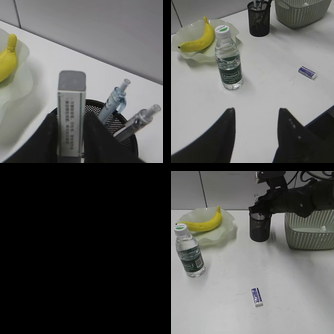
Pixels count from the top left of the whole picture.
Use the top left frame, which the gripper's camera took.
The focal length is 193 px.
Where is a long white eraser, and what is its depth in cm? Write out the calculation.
Location: (71, 95)
Endpoints: (58, 124), (83, 124)
Apparent span = 83 - 58 = 25 px
Physical span: about 1.5 cm
Distance from the camera = focal length * physical span / apparent span = 193 * 1.5 / 25 = 11.6 cm
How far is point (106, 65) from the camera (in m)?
0.338
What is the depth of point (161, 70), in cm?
29.8
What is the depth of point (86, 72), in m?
0.327
